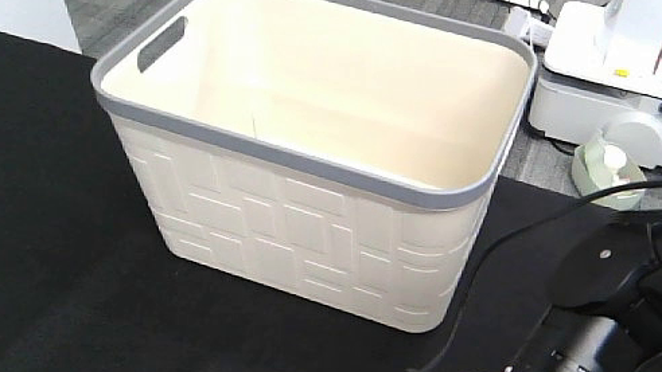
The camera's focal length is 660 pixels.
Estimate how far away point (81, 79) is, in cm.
89.6
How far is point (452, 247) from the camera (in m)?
0.569
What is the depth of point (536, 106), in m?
1.840
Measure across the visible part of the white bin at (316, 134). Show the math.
Actual size ≈ 35.9 cm
Edges: (97, 64), (490, 193)
Size in pixels = √((490 - 97)² + (193 - 64)²) = 414 px
